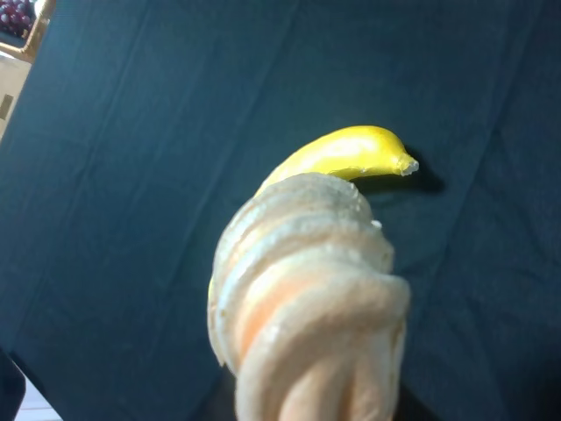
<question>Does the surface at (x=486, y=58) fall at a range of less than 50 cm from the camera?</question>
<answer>yes</answer>
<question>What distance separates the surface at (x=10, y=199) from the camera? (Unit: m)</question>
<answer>0.602 m</answer>
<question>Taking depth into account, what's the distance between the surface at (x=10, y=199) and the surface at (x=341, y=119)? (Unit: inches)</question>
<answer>16.3 in</answer>
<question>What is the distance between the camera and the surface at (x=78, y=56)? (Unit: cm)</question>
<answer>59.5 cm</answer>
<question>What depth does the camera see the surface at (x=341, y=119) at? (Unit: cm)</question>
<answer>37.8 cm</answer>
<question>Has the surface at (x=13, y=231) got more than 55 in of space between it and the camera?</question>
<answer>no</answer>
